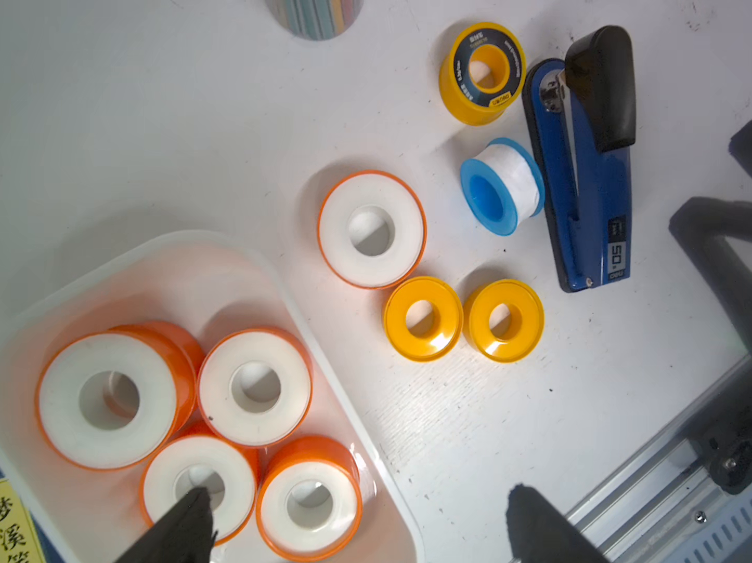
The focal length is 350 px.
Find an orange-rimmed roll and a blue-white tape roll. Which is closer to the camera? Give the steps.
Orange-rimmed roll: pixel (309, 503), depth ≈ 25.4 cm
Blue-white tape roll: pixel (500, 176), depth ≈ 20.4 cm
Depths: 20.4 < 25.4
Answer: blue-white tape roll
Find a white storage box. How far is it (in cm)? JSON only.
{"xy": [188, 280], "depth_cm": 22.8}
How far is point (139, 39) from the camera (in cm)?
22.3
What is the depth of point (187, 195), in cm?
23.3
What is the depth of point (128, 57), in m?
0.223
